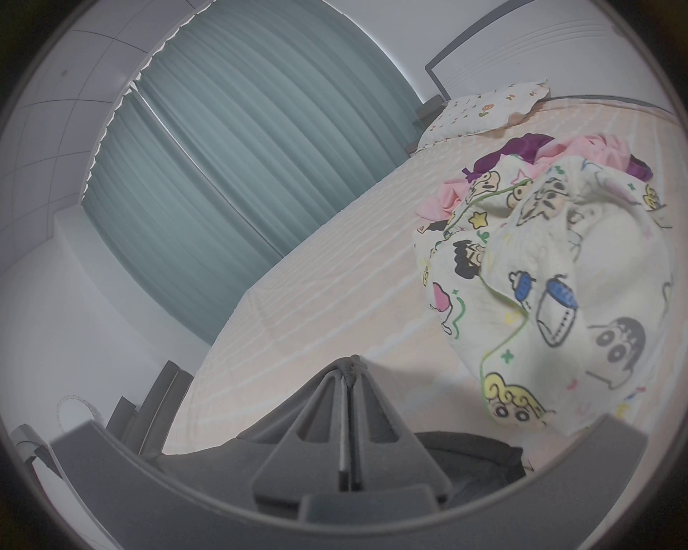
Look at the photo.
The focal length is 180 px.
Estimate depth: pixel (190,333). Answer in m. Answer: 1.852 metres.
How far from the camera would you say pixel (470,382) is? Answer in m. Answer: 0.122 metres.
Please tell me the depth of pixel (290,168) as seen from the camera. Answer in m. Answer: 1.215 metres.
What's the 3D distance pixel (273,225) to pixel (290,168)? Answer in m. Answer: 0.456 metres.
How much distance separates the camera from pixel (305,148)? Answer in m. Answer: 1.156 metres.
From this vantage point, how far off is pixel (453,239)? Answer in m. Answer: 0.168 metres.
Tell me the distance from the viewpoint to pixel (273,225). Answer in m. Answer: 1.405 metres.
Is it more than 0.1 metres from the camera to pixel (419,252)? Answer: Yes.
